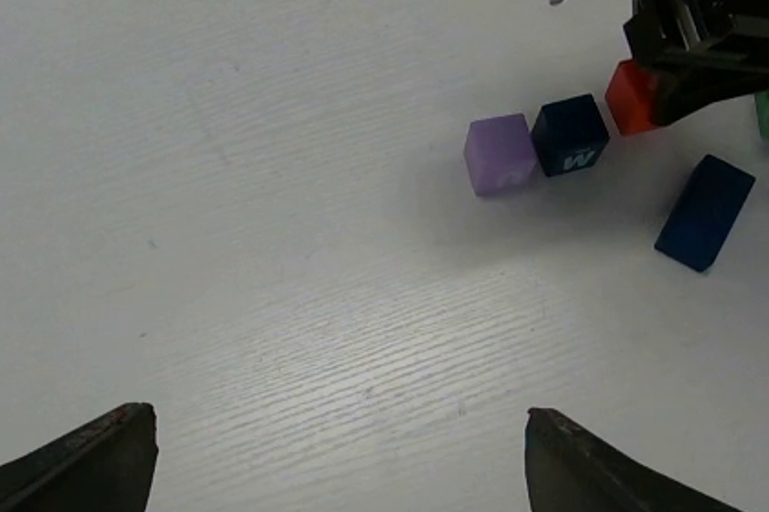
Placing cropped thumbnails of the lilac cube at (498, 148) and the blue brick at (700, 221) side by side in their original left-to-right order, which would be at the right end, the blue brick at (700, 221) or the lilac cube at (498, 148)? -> The blue brick
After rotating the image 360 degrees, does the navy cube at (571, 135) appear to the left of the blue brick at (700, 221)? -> Yes
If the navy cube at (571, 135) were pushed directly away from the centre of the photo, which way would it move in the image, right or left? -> Right
